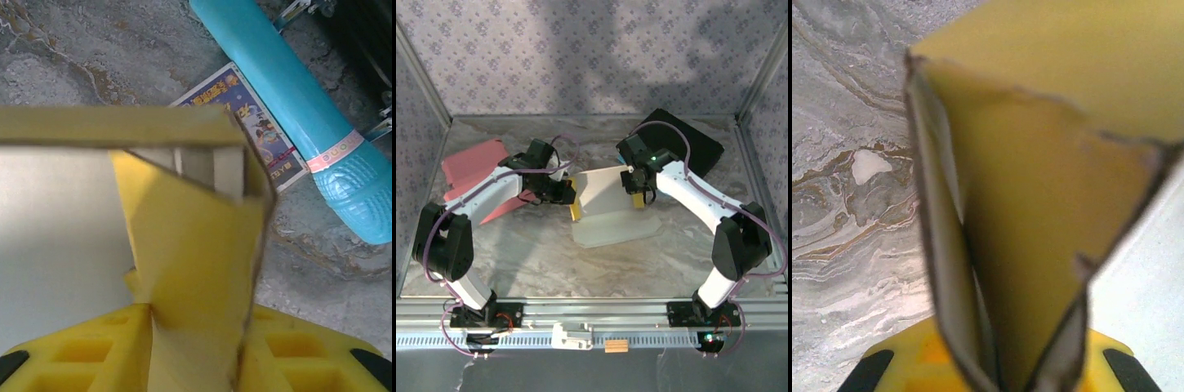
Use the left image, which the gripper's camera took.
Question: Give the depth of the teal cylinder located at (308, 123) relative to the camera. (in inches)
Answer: 7.8in

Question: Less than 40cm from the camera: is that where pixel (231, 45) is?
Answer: yes

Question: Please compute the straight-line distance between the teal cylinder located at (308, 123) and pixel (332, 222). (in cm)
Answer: 8.0cm

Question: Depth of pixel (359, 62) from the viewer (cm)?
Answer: 20.9cm

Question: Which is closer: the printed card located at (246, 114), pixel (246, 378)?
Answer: pixel (246, 378)

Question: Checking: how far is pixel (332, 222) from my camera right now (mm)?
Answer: 234mm

